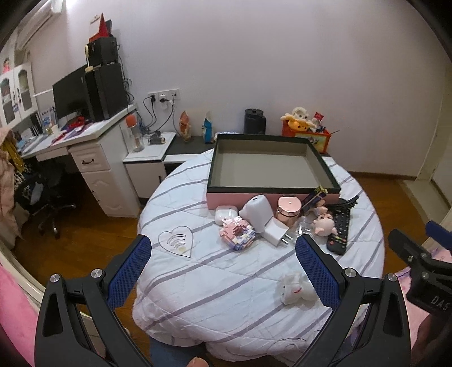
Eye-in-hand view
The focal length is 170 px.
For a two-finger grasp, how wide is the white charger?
36 millimeters
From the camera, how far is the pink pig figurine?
273 millimeters
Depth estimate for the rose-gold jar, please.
290 millimeters
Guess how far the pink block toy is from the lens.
289 millimeters
